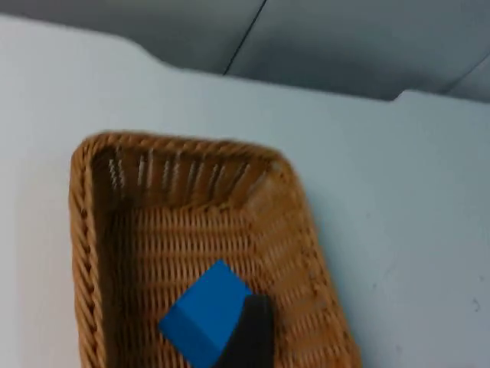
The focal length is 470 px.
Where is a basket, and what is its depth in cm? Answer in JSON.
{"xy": [164, 206], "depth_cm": 43.1}
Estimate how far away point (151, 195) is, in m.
0.422
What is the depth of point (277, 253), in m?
0.433
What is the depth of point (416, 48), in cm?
70.0
